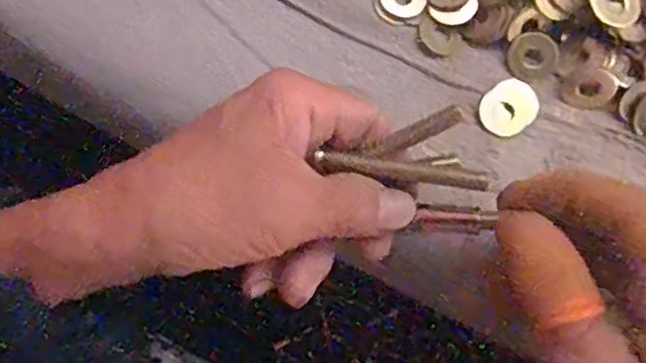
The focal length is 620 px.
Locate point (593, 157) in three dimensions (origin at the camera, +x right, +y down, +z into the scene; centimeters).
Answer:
(11.2, -1.2, 28.3)

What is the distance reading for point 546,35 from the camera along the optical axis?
0.28m

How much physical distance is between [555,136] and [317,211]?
123mm

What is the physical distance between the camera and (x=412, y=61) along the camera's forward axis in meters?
0.28

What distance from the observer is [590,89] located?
0.28 metres

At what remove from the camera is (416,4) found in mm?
287

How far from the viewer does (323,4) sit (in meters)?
0.29

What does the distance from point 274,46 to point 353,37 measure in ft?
0.12

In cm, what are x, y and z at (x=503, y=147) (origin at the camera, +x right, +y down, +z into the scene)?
(7.5, -1.6, 27.7)

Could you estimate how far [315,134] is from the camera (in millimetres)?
221

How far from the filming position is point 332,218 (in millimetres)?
221

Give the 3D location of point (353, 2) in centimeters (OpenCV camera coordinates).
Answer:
(1.3, -8.5, 28.8)

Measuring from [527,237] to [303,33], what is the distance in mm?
131

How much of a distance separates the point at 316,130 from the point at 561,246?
86 mm

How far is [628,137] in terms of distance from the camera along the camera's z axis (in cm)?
28.8

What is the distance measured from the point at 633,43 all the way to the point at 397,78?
0.321ft

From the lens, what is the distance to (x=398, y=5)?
28.7 cm
